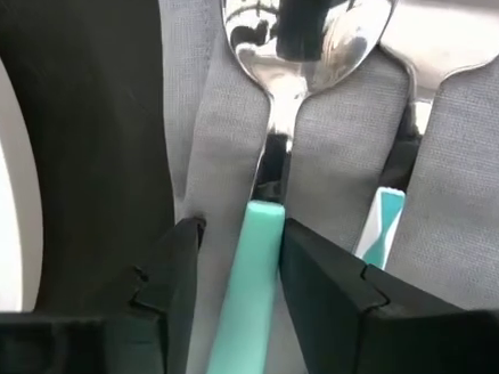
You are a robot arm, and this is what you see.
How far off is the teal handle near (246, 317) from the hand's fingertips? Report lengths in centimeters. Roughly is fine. Approximately 2 centimeters.
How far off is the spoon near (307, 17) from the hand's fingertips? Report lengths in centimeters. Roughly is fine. Approximately 6 centimeters.
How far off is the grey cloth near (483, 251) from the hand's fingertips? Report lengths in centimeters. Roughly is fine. Approximately 6 centimeters.
